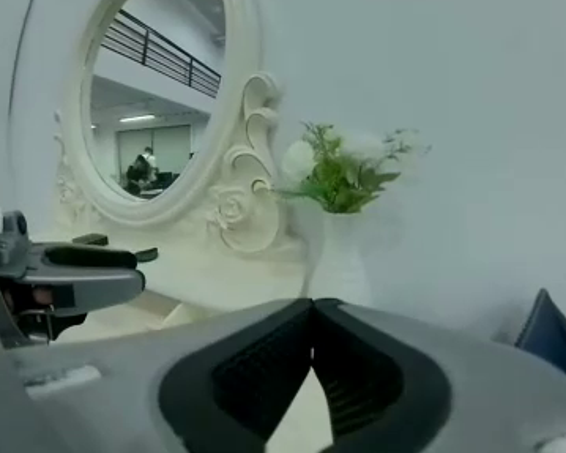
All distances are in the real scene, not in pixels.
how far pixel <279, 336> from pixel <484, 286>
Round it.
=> 0.51 meters
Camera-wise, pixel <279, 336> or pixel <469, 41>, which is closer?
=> pixel <279, 336>
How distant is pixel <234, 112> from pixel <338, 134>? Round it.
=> 0.18 meters
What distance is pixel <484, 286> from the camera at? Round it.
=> 0.39 meters
